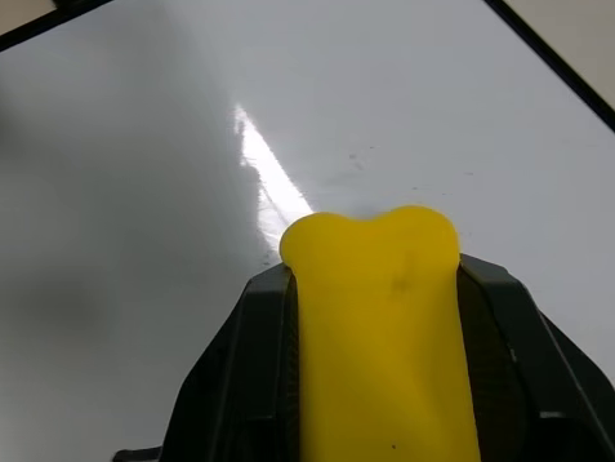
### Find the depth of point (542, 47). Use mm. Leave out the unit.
146

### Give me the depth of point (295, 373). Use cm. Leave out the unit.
8

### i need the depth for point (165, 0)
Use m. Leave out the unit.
0.15

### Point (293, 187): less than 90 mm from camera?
nope

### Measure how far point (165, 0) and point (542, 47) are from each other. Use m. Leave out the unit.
0.11

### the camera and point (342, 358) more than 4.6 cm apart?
yep

